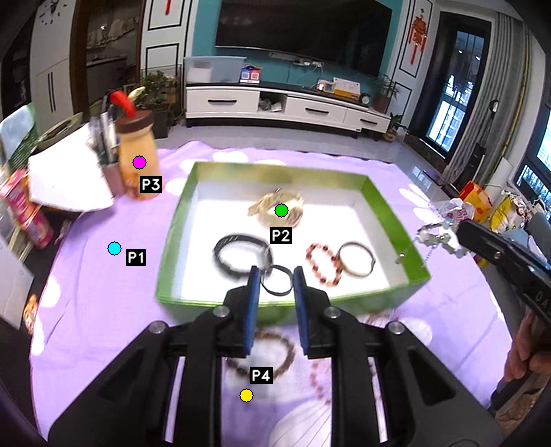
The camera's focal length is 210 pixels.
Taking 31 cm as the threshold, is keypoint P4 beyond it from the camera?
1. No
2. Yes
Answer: 1
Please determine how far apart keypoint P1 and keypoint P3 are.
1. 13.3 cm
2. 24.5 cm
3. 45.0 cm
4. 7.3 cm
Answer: 1
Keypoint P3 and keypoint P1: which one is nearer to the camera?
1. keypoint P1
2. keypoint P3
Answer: 1
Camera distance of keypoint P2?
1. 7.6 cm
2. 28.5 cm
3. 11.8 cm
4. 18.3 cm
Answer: 2
